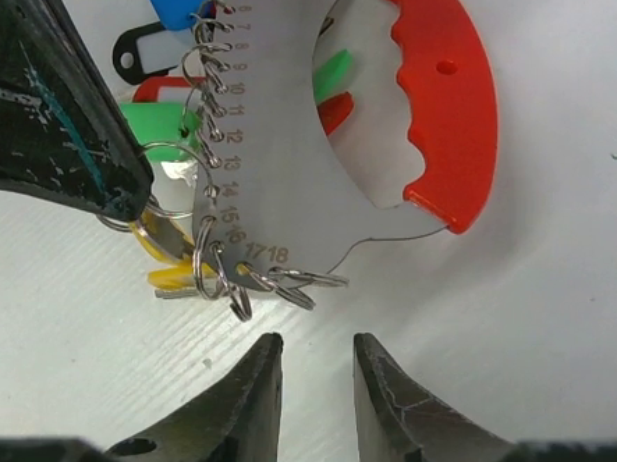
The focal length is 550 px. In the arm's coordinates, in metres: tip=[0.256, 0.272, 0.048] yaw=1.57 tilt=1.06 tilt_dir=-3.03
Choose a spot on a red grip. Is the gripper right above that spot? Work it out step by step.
Red grip: at (443, 77)
Spot straight below the gripper: (341, 348)
Offset right in the picture ≈ 0.038 m
Offset up in the picture ≈ 0.083 m
Picture right, in the arm's axes = (cos(yaw), sin(yaw)) = (cos(1.57), sin(1.57)) = (0.001, 1.000)
Picture up, in the arm's axes = (-sin(yaw), cos(yaw)) = (-1.000, 0.001)
Move = offset right × picture right + offset up × picture up = 0.038 × (0.001, 1.000) + 0.083 × (-1.000, 0.001) = (-0.083, 0.038) m
Target = tip + move = (0.256, 0.272) + (-0.083, 0.038) = (0.173, 0.310) m
Distance to move = √((-0.083)² + 0.038²) = 0.091 m
Lined up (within 0.02 m)? 0.091 ≥ 0.02, so no
